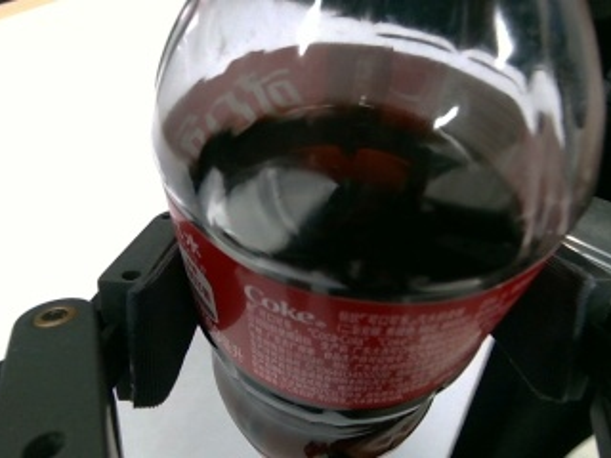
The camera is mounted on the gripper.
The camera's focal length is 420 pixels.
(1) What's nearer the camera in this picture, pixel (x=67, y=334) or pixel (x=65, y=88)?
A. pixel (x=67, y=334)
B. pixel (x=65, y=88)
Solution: A.
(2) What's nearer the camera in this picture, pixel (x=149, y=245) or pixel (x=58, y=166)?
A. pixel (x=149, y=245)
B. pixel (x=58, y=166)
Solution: A.
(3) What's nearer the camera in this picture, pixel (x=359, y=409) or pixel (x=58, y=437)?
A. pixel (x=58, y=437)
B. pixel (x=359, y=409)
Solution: A.
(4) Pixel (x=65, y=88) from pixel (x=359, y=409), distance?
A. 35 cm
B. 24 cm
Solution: A.
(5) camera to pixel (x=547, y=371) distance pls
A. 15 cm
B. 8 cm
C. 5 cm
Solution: B.
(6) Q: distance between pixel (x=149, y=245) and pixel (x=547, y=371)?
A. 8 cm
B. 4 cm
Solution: A.
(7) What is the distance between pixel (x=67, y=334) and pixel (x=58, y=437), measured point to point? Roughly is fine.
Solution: 2 cm.
